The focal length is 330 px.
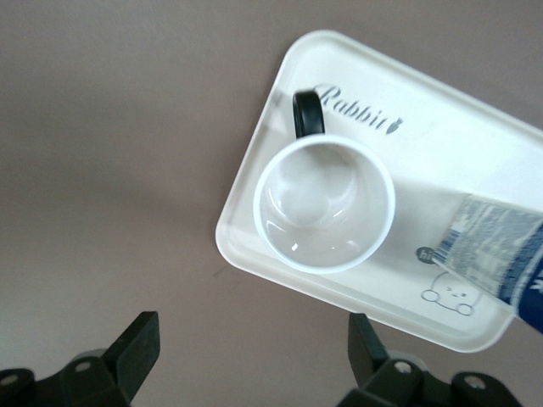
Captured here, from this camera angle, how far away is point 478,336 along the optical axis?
34.0 cm

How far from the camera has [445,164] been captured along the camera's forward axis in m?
0.30

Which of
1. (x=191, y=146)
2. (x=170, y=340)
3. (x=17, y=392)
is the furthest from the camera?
(x=170, y=340)

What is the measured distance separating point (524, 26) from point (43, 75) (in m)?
0.41

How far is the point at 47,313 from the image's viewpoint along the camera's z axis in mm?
338

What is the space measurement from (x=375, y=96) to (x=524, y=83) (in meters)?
0.13

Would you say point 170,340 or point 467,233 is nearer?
point 467,233

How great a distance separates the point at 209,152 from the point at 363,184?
0.14 meters

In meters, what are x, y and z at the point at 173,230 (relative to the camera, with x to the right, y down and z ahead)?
(-0.097, 0.022, 0.316)

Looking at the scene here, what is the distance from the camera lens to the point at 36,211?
1.021ft

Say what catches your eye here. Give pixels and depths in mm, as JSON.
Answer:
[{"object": "milk", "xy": [505, 255], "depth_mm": 227}, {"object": "cup", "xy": [324, 204], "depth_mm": 306}, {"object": "tray", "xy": [441, 162], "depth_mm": 297}]

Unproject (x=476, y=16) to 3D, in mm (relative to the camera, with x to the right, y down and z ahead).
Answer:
(168, -158, 270)

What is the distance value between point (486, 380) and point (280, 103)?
0.794 ft

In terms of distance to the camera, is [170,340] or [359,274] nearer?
[359,274]

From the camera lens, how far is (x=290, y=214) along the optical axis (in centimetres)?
30.8

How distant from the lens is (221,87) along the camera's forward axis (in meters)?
0.28

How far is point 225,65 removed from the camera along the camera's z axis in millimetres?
280

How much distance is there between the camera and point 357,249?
24.0cm
